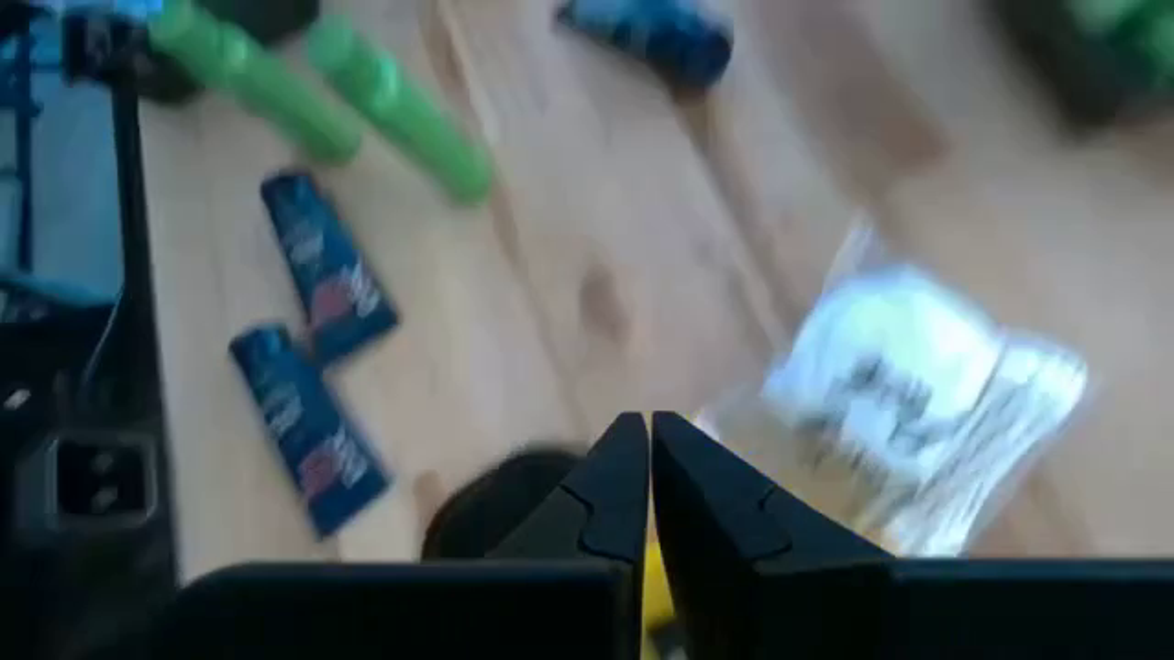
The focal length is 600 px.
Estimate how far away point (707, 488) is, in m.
0.073
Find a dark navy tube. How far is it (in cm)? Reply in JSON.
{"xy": [332, 464], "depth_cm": 26.9}
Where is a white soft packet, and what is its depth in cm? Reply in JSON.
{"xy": [914, 400], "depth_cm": 18.8}
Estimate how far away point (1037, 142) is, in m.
0.220
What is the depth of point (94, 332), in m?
0.341
